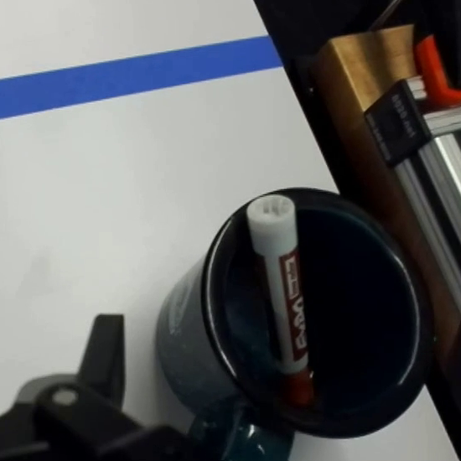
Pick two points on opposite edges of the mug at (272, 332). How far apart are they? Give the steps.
True size ~ 12.5 cm
Edges: (164, 377), (414, 274)
Apparent size = sqrt((414 - 164)**2 + (377 - 274)**2) = 270 px
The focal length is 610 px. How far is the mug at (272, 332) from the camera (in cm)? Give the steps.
Distance from the camera = focal length * true size / apparent size = 610 * 12.5 / 270 = 28.2 cm
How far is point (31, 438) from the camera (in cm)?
11.2
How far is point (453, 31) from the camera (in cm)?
32.7
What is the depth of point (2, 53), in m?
0.345
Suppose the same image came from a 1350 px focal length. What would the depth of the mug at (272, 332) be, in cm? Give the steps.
Distance from the camera = focal length * true size / apparent size = 1350 * 12.5 / 270 = 62.5 cm
